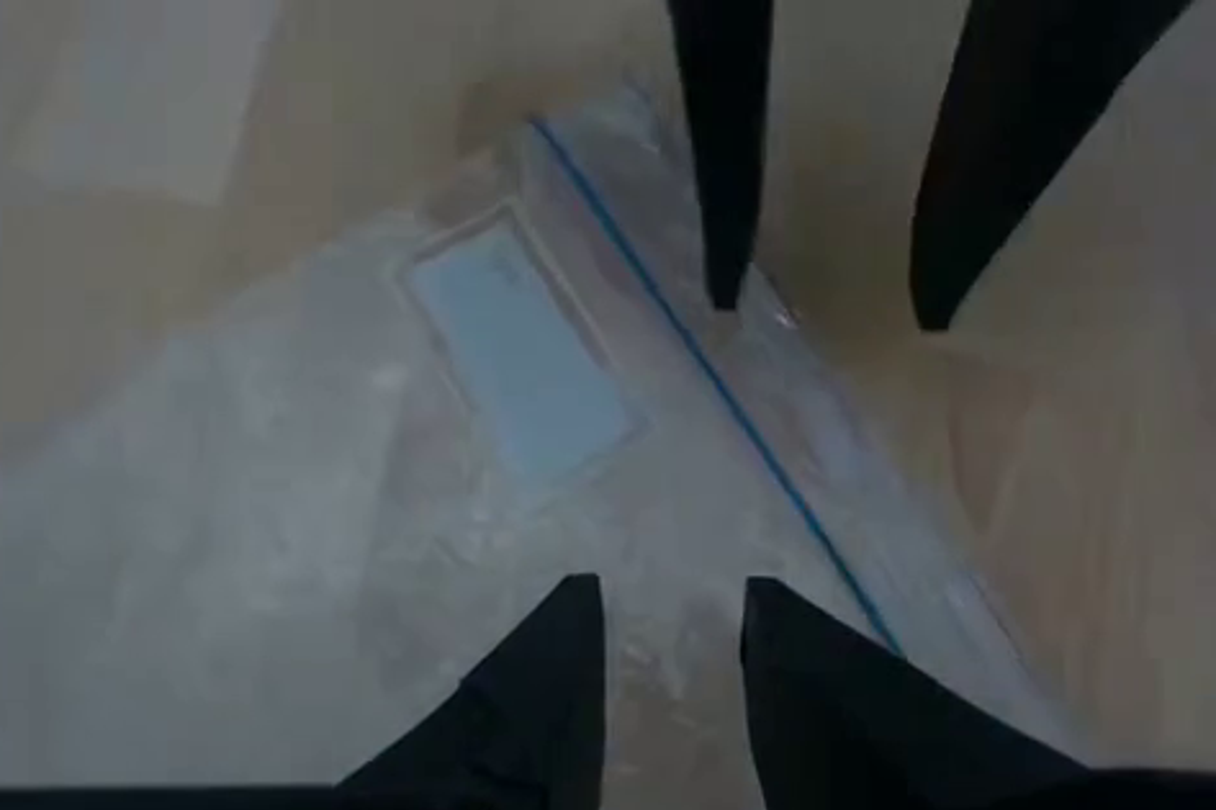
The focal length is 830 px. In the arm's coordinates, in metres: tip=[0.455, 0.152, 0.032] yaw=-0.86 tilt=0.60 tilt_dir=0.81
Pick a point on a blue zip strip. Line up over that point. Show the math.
Blue zip strip: at (541, 127)
Going straight down, the gripper lands at: (657, 619)
Error right in the image ≈ -0.020 m
Error up in the image ≈ 0.091 m
Image right, in the arm's axes = (cos(yaw), sin(yaw)) = (cos(-0.86), sin(-0.86)) = (0.652, -0.758)
Image up, in the arm's axes = (-sin(yaw), cos(yaw)) = (0.758, 0.652)
Move = error right × image right + error up × image up = -0.020 × (0.652, -0.758) + 0.091 × (0.758, 0.652) = (0.056, 0.074) m
New position = tip + move = (0.455, 0.152) + (0.056, 0.074) = (0.511, 0.226) m
Distance to move = √(0.056² + 0.074²) = 0.093 m
Lined up already (within 0.02 m)? 0.093 ≥ 0.02, so no
